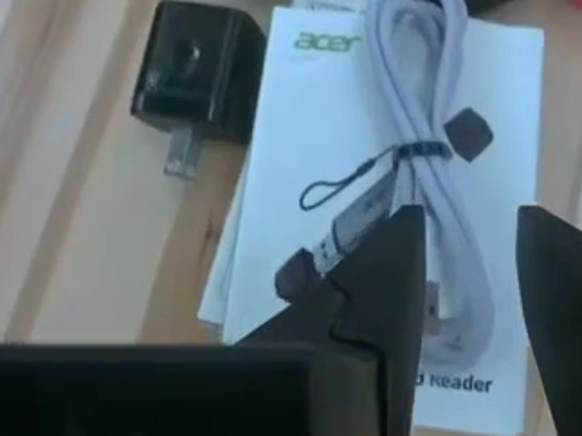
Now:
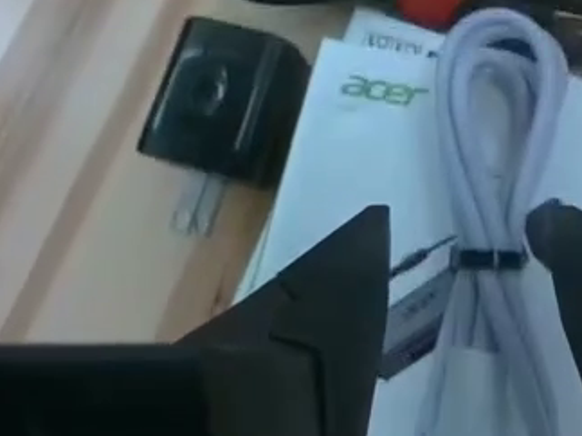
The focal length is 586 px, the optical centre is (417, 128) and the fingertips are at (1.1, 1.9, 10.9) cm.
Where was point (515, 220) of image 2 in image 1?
[437, 123]
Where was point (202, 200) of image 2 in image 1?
[190, 145]
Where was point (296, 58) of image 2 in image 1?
[253, 26]
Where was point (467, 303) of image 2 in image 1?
[407, 183]
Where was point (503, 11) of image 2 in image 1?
out of view
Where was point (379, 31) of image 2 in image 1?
out of view
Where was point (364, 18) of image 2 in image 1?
out of view
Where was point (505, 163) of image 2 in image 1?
[426, 82]
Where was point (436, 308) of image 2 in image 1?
[387, 199]
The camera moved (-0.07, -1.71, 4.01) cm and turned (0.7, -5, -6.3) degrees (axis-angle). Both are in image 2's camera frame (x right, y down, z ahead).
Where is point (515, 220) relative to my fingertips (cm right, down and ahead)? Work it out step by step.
Same point in image 1: (437, 123)
Lens distortion: small
With the camera's turn undone = (437, 123) rotated by (-0.7, 5, 6.3) degrees = (488, 135)
Shift in y = 135 − 220 = -85 px
Pixels from centre = 135 − 128 = 7 px
Depth = (focal length × move down − pixels from centre × move ahead) / shift = (586 × (-1.71) − 7 × 4.01) / (-85) = (-1002.06 − 28.07) / (-85) = -1030.13 / (-85) = 12.1 cm
Right of the camera = (x − centre x) × depth / focal length = (515 − 417) × 12.1 / 586 = 2.0 cm
Down from the camera = (y − centre y) × depth / focal length = (220 − 128) × 12.1 / 586 = 1.9 cm
Offset = (right, down, depth) − fingertips = (2.0, 1.9, 12.1) − (1.1, 1.9, 10.9) = (0.9, 0.0, 1.2) cm
Between the fingers? maybe
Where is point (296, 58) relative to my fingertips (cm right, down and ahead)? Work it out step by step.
Same point in image 1: (253, 26)
Lens distortion: small
With the camera's turn undone = (253, 26) rotated by (-0.7, 5, 6.3) degrees = (319, 21)
Shift in y = 21 − 58 = -37 px
Pixels from centre = 21 − 128 = -107 px
Depth = (focal length × move down − pixels from centre × move ahead) / shift = (586 × (-1.71) − (-107) × 4.01) / (-37) = (-1002.06 − (-429.07)) / (-37) = -572.99 / (-37) = 15.5 cm
Right of the camera = (x − centre x) × depth / focal length = (296 − 417) × 15.5 / 586 = -3.2 cm
Down from the camera = (y − centre y) × depth / focal length = (58 − 128) × 15.5 / 586 = -1.9 cm
Offset = (right, down, depth) − fingertips = (-3.2, -1.9, 15.5) − (1.1, 1.9, 10.9) = (-4.3, -3.8, 4.6) cm
Between the fingers? no
